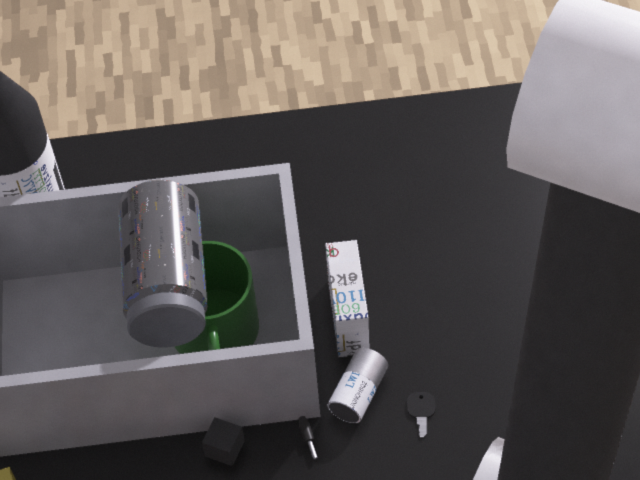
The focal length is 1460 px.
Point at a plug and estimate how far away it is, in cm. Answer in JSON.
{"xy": [307, 434], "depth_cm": 130.3}
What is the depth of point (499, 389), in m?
1.33
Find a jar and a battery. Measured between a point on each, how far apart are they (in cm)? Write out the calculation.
Jar: at (162, 263), depth ~ 123.8 cm
Battery: at (358, 385), depth ~ 130.3 cm
Offset in the image plane ~ 20.1 cm
Depth offset = 130.3 - 123.8 = 6.5 cm
Total distance = sqrt(offset in the image plane**2 + depth offset**2) = sqrt(20.1**2 + 6.5**2) = 21.1 cm
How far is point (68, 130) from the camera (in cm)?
271.0
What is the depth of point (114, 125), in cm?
271.2
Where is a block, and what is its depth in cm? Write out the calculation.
Pixel: (223, 441)
Edges: (216, 459), (229, 423)
Apparent size = sqrt((229 - 216)**2 + (459 - 423)**2) = 38 px
Actual size ~ 3.4 cm
Distance from the camera = focal length * actual size / apparent size = 1460 * 3.4 / 38 = 130.6 cm
